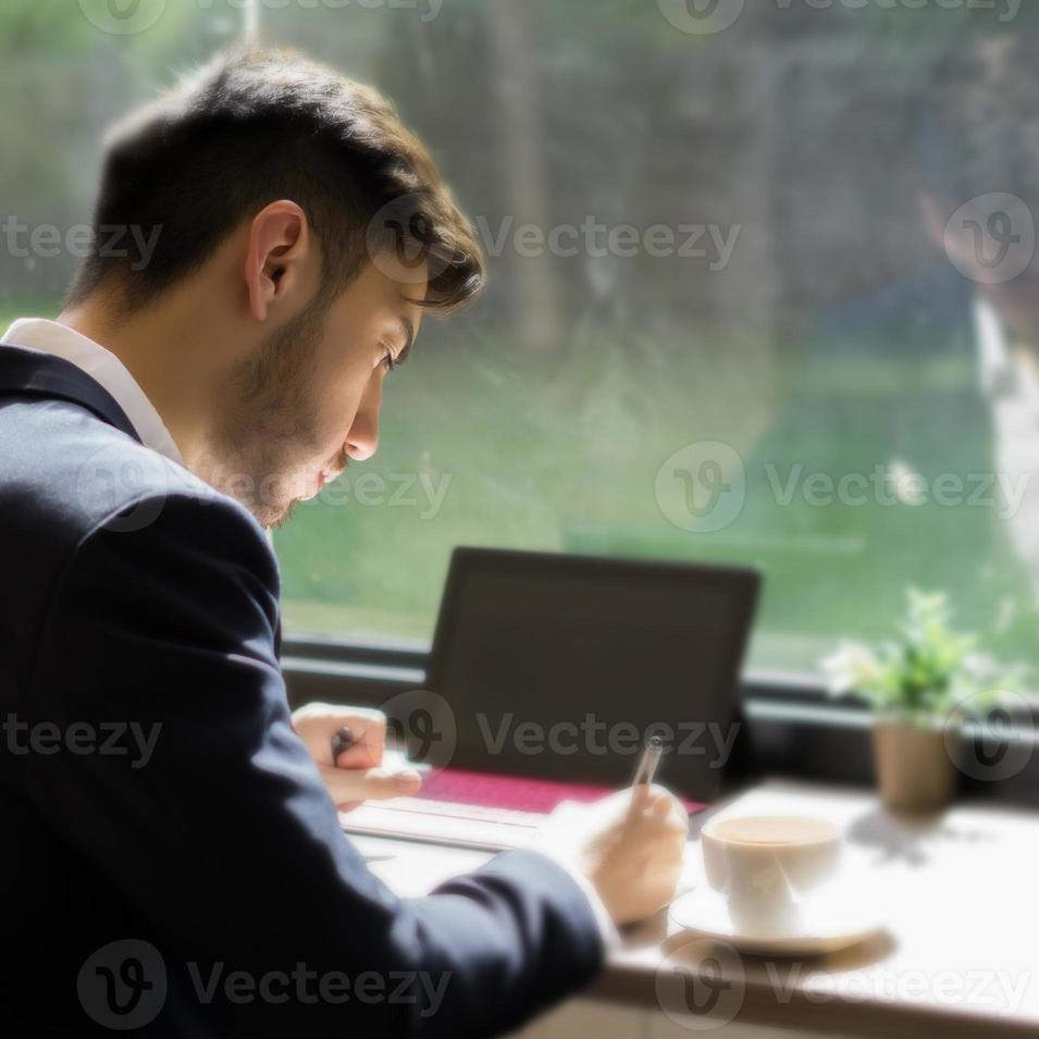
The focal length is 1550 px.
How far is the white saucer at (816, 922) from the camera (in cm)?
122.9
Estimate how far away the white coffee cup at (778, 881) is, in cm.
118.6
